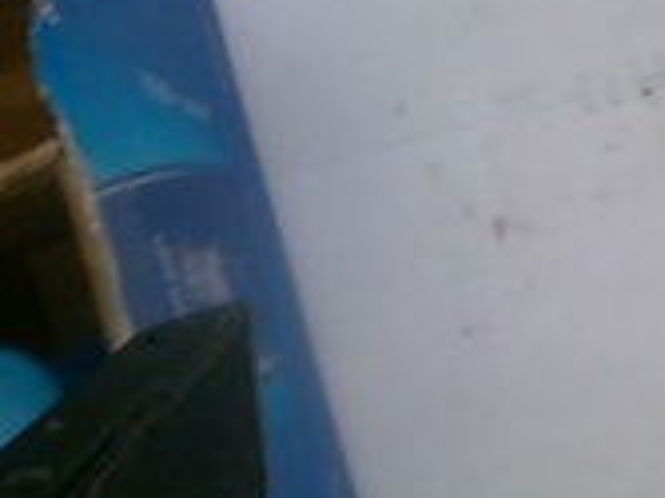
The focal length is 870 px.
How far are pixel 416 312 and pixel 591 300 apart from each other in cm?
6.8

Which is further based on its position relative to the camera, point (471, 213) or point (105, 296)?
point (471, 213)

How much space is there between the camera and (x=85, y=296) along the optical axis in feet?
1.154

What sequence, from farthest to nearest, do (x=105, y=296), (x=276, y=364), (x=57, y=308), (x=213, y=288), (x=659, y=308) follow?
(x=57, y=308) > (x=659, y=308) > (x=276, y=364) > (x=213, y=288) > (x=105, y=296)

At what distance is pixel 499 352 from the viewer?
12.91 inches

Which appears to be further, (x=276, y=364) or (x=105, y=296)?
(x=276, y=364)

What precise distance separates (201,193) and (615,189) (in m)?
0.157

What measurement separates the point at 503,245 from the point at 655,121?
0.246 ft

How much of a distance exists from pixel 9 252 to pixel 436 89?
16.1 centimetres

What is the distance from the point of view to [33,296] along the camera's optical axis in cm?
35.2

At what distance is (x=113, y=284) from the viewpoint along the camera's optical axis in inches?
7.12

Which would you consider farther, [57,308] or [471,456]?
[57,308]

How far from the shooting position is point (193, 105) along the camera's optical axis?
0.270 m

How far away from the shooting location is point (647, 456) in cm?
32.0

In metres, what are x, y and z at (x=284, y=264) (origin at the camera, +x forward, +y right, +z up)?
(0.335, -0.016, -0.006)

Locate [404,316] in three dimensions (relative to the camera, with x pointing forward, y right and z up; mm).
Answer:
(334, 28, -26)

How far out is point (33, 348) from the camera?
343 mm

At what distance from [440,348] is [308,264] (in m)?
0.059

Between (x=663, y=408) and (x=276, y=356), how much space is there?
15.0 centimetres

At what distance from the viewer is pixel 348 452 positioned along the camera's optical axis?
0.339 meters

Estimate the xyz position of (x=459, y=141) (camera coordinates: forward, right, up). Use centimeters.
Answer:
(32.9, 4.9, 4.1)

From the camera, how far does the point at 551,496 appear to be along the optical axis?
1.071ft

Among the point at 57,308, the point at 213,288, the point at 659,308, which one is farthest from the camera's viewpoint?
the point at 57,308
